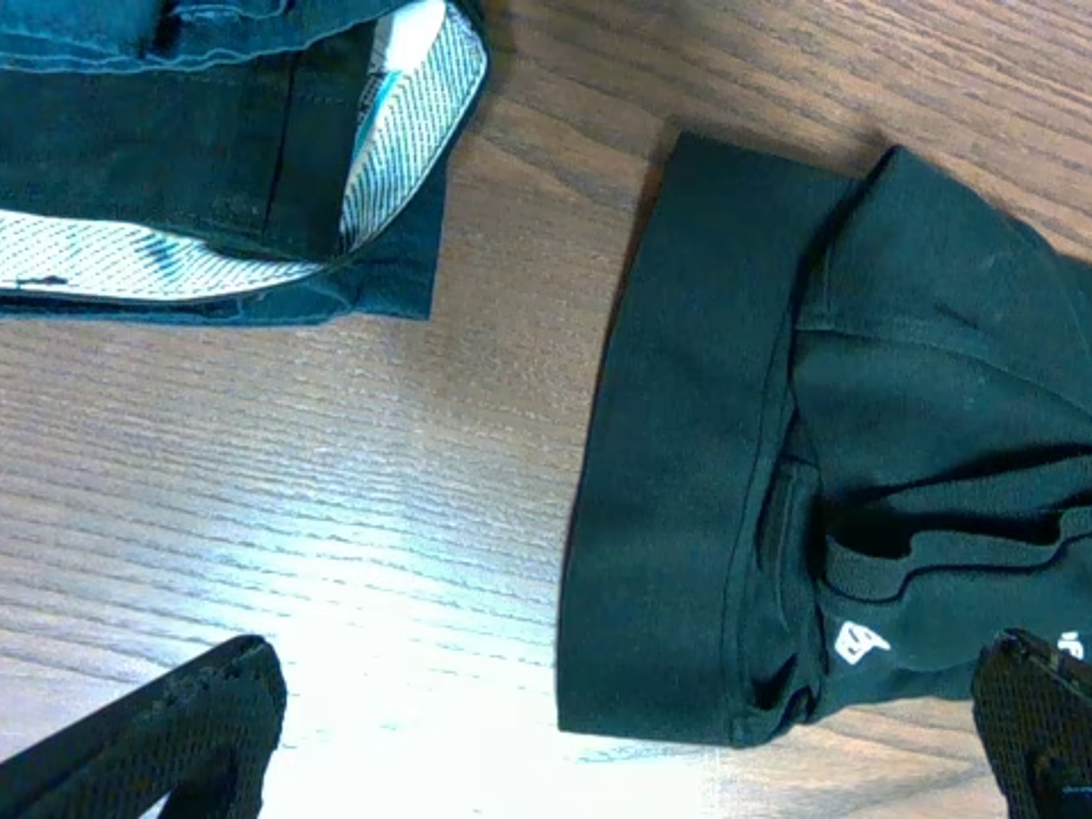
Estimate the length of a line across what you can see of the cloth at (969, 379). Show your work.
Actual size: about 18.6 cm
Edge pixels: (949, 695), (981, 202)
Size in pixels = sqrt((981 - 949)^2 + (695 - 202)^2) = 494 px
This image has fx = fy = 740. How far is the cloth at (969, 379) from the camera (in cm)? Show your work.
Distance from the camera = focal length * actual size / size in pixels = 740 * 18.6 / 494 = 27.9 cm
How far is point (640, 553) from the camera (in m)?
0.26
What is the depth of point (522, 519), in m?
0.25
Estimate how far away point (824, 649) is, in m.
0.26
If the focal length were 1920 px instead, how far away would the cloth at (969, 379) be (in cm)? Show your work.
Distance from the camera = focal length * actual size / size in pixels = 1920 * 18.6 / 494 = 72.3 cm
